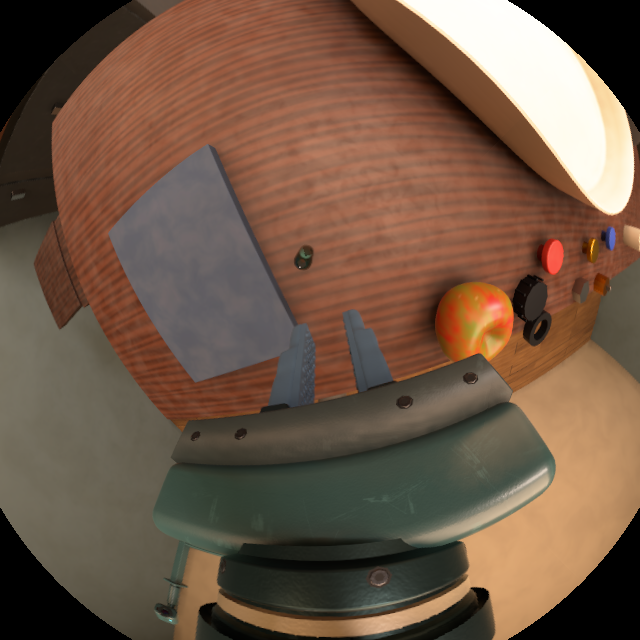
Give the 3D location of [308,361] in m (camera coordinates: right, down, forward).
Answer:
(-0.006, 0.023, 0.123)

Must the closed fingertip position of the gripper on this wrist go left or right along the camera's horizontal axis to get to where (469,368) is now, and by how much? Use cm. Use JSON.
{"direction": "right", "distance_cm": 3.9}

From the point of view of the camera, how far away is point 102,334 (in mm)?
1250

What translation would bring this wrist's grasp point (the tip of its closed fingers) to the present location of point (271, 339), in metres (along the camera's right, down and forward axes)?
(-0.086, 0.026, 0.209)

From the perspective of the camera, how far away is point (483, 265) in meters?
0.33

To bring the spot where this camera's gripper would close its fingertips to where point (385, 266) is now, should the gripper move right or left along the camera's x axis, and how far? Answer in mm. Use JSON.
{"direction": "right", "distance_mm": 97}

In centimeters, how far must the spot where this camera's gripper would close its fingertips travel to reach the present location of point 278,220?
22.5

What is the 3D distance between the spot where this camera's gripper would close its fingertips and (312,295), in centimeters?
21.0

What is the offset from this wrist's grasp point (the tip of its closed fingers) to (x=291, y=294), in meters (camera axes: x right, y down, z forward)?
(-0.052, -0.048, 0.204)

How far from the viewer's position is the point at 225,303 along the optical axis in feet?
1.09

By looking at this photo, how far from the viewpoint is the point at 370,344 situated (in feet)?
0.34

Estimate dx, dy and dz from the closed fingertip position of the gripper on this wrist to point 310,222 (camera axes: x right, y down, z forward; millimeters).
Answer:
(-20, -149, 153)

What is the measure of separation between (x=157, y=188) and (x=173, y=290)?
0.17 meters

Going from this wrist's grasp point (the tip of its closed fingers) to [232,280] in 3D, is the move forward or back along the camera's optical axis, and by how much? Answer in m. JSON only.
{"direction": "forward", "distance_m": 0.163}

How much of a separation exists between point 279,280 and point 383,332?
0.20 meters

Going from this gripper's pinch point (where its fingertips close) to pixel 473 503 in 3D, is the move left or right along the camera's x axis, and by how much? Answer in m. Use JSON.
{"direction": "right", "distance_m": 0.023}

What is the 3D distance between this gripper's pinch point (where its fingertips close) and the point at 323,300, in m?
0.21

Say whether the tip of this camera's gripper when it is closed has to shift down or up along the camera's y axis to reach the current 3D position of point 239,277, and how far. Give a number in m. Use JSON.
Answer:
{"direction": "up", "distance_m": 0.070}

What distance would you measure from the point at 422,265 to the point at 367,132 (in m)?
0.23

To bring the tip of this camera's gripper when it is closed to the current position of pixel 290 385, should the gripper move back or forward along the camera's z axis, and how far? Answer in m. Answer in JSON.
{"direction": "back", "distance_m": 0.057}
